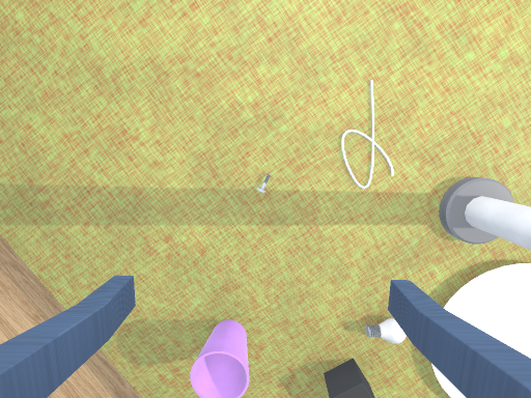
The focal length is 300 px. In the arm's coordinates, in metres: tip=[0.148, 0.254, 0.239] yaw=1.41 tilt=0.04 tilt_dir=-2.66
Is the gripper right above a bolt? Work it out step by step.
Bolt: at (263, 185)
Going straight down, the gripper lands at: (269, 192)
Offset right in the picture ≈ -0.008 m
Offset up in the picture ≈ 0.011 m
Picture right, in the arm's axes = (cos(yaw), sin(yaw)) = (cos(1.41), sin(1.41)) = (0.160, 0.987)
Picture up, in the arm's axes = (-sin(yaw), cos(yaw)) = (-0.987, 0.160)
Move = offset right × picture right + offset up × picture up = -0.008 × (0.160, 0.987) + 0.011 × (-0.987, 0.160) = (-0.012, -0.006) m
Target = tip + move = (0.148, 0.254) + (-0.012, -0.006) = (0.136, 0.248) m
Length of the move = √((-0.012)² + (-0.006)²) = 0.013 m
Lined up (within 0.02 m)? 0.013 < 0.02, so yes
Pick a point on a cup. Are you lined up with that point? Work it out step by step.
Cup: at (221, 367)
Going straight down, the gripper lands at: (269, 192)
Offset right in the picture ≈ -0.062 m
Offset up in the picture ≈ -0.247 m
Picture right, in the arm's axes = (cos(yaw), sin(yaw)) = (cos(1.41), sin(1.41)) = (0.160, 0.987)
Picture up, in the arm's axes = (-sin(yaw), cos(yaw)) = (-0.987, 0.160)
Move = offset right × picture right + offset up × picture up = -0.062 × (0.160, 0.987) + (-0.247) × (-0.987, 0.160) = (0.234, -0.101) m
Target = tip + move = (0.148, 0.254) + (0.234, -0.101) = (0.382, 0.153) m
Length of the move = √(0.234² + (-0.101)²) = 0.255 m
Lined up (within 0.02 m)? 0.255 ≥ 0.02, so no
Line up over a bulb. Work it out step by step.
Bulb: at (387, 331)
Going straight down, the gripper lands at: (269, 192)
Offset right in the picture ≈ 0.169 m
Offset up in the picture ≈ -0.188 m
Picture right, in the arm's axes = (cos(yaw), sin(yaw)) = (cos(1.41), sin(1.41)) = (0.160, 0.987)
Picture up, in the arm's axes = (-sin(yaw), cos(yaw)) = (-0.987, 0.160)
Move = offset right × picture right + offset up × picture up = 0.169 × (0.160, 0.987) + (-0.188) × (-0.987, 0.160) = (0.213, 0.137) m
Target = tip + move = (0.148, 0.254) + (0.213, 0.137) = (0.361, 0.391) m
Length of the move = √(0.213² + 0.137²) = 0.253 m
Already lined up (within 0.02 m)? 0.253 ≥ 0.02, so no
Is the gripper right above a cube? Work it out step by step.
Cube: at (347, 381)
Going straight down, the gripper lands at: (269, 192)
Offset right in the picture ≈ 0.117 m
Offset up in the picture ≈ -0.261 m
Picture right, in the arm's axes = (cos(yaw), sin(yaw)) = (cos(1.41), sin(1.41)) = (0.160, 0.987)
Picture up, in the arm's axes = (-sin(yaw), cos(yaw)) = (-0.987, 0.160)
Move = offset right × picture right + offset up × picture up = 0.117 × (0.160, 0.987) + (-0.261) × (-0.987, 0.160) = (0.276, 0.074) m
Target = tip + move = (0.148, 0.254) + (0.276, 0.074) = (0.424, 0.328) m
Length of the move = √(0.276² + 0.074²) = 0.286 m
Lined up (within 0.02 m)? 0.286 ≥ 0.02, so no
